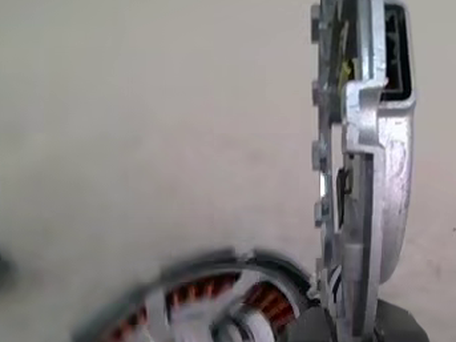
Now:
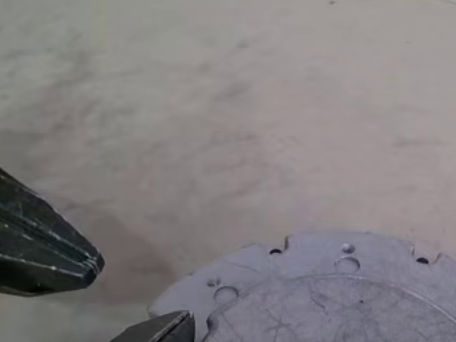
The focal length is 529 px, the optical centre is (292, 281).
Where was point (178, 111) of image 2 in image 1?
[72, 185]
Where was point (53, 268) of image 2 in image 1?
out of view
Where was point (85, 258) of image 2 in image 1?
out of view
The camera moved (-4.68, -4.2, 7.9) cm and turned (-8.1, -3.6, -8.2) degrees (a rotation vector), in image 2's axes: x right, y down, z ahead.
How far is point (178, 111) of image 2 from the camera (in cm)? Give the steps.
In image 1: (72, 185)
Lens distortion: small
With the camera's turn undone = (72, 185) rotated by (8.1, 3.6, 8.2) degrees = (123, 80)
Shift in x = 123 − 178 = -55 px
Pixels from centre = 123 − 292 = -169 px
Depth = (focal length × move right − pixels from centre × move ahead) ÷ shift = (529 × (-4.68) − (-169) × 7.9) ÷ (-55) = (-2475.72 − (-1335.1)) ÷ (-55) = -1140.62 ÷ (-55) = 20.7 cm
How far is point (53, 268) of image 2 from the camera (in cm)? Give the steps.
In image 1: out of view, so can't triangulate
Estimated depth ≈ 11.2 cm
